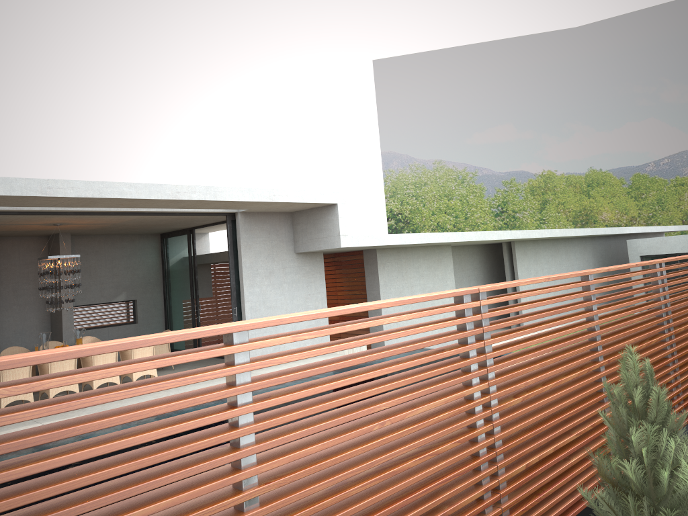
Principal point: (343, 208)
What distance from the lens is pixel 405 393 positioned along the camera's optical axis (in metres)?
3.28

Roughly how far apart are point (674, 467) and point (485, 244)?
1846 centimetres

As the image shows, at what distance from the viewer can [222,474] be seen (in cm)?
244

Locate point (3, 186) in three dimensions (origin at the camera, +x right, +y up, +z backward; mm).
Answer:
(-4561, 291, -7943)

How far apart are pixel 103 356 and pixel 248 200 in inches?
152

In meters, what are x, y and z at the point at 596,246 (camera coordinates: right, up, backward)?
(10.63, -1.63, -24.95)

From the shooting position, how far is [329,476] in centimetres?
281

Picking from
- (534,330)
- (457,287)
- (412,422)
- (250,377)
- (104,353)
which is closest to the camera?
(104,353)

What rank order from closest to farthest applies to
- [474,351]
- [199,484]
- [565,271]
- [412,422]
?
[199,484], [412,422], [474,351], [565,271]

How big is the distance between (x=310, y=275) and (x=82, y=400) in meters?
11.5

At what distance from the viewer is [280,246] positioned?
13039mm

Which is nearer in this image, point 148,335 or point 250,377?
point 148,335

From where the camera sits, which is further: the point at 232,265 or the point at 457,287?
the point at 457,287

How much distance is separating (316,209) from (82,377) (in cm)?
1077

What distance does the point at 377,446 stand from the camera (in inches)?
119

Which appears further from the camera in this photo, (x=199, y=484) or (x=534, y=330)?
(x=534, y=330)

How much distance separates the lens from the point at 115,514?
2.11m

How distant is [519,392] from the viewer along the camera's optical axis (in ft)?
13.7

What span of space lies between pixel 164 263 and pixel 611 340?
13105 mm

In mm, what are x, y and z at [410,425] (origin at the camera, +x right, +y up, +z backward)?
(366, -1190, -3250)

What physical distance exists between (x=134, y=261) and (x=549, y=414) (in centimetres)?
1337

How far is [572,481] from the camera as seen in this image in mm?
4486

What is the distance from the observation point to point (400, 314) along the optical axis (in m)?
3.37
